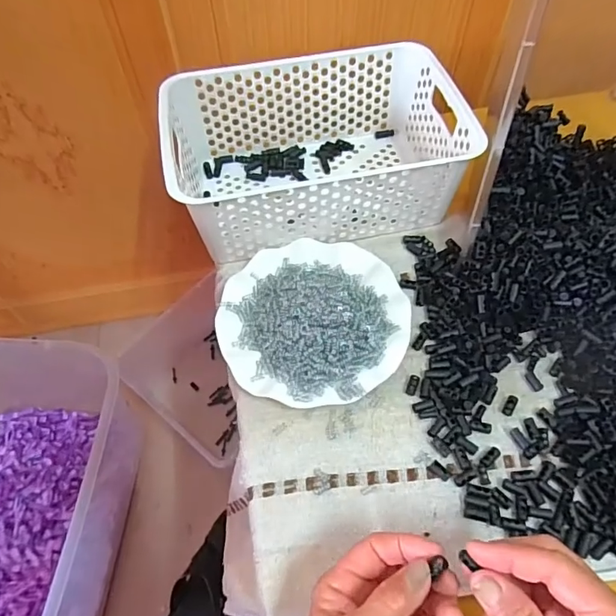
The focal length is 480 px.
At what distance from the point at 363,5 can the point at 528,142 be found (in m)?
0.287

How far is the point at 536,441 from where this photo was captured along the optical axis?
0.414m

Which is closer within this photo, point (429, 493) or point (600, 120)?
point (429, 493)

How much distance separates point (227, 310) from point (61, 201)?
46.6 cm

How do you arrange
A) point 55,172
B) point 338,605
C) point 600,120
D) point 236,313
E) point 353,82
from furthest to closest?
point 55,172
point 600,120
point 353,82
point 236,313
point 338,605

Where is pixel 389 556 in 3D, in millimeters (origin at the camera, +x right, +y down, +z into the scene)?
(53, 162, 312)

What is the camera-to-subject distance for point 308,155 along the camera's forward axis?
0.611m

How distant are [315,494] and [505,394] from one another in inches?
7.66

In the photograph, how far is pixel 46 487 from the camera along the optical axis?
2.652ft

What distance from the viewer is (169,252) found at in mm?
927

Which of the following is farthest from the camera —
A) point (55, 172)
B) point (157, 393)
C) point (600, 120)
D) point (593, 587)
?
point (157, 393)

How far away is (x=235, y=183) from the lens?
1.946ft

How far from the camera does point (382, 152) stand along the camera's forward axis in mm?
619

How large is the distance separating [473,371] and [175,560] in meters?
0.673

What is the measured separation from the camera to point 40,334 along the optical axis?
1.064 metres

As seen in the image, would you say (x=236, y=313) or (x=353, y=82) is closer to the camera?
(x=236, y=313)

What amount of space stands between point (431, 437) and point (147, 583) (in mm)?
656

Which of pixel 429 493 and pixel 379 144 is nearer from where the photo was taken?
pixel 429 493

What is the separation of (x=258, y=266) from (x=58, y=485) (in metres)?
0.595

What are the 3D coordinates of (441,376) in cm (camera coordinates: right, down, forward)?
(12.3, 6.3, 44.3)

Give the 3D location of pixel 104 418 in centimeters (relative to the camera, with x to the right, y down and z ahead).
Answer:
(-29.4, 15.9, 69.2)

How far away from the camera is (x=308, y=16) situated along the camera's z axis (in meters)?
0.601

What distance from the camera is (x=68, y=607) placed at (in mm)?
739
